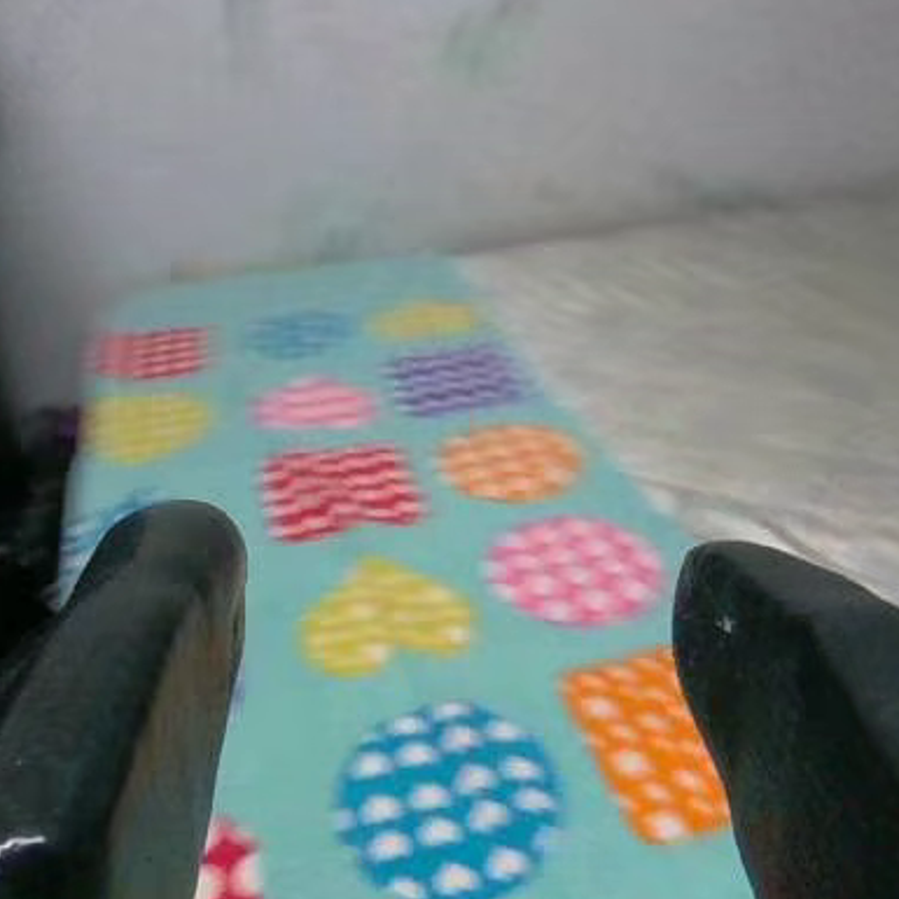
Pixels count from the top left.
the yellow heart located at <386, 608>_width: 11.7 cm
